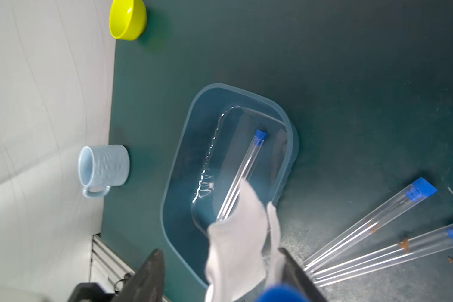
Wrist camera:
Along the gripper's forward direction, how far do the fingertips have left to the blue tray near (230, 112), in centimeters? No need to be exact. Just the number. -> 26
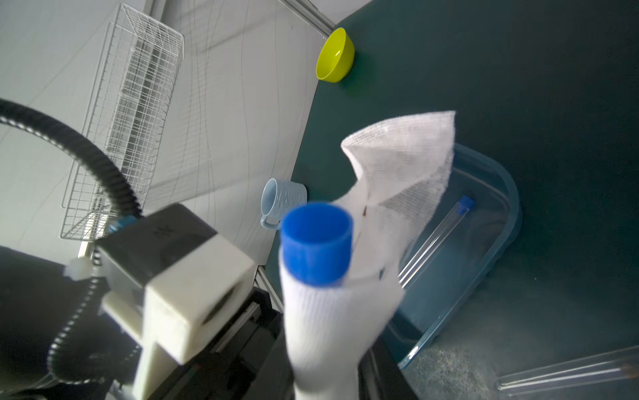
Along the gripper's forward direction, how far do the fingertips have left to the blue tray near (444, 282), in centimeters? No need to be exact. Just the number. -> 14
